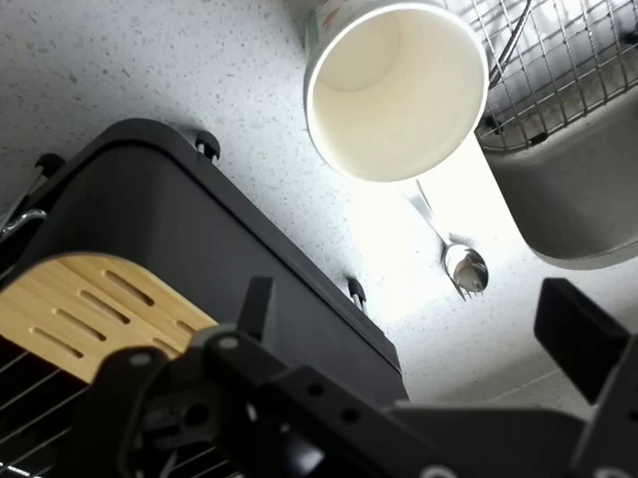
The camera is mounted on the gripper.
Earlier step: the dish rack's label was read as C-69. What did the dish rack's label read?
The dish rack's label read C-69.
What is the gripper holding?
The gripper isn't holding anything.
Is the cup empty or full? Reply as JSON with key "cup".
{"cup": "empty"}
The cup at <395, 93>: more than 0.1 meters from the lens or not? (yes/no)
Yes.
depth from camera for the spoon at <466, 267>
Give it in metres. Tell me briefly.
Depth: 0.44 meters.
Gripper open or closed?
It is open
